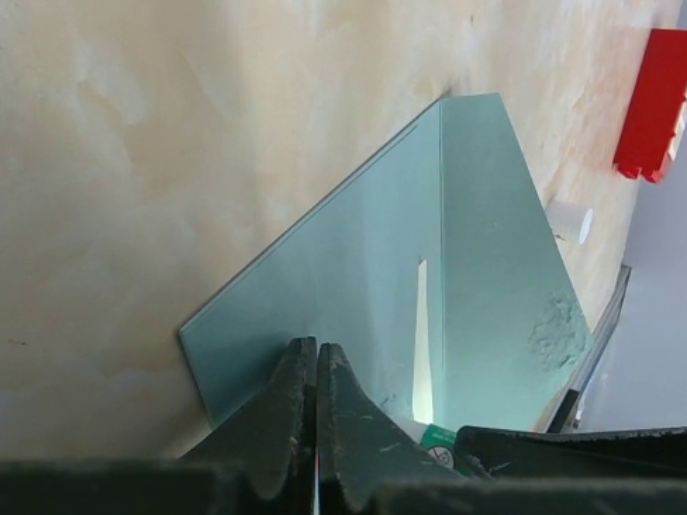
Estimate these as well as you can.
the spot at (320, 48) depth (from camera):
0.13 m.
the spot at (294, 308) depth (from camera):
0.15 m.
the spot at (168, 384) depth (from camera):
0.12 m.
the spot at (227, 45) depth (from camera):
0.11 m.
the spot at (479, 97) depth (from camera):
0.19 m.
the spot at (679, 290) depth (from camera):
0.72 m.
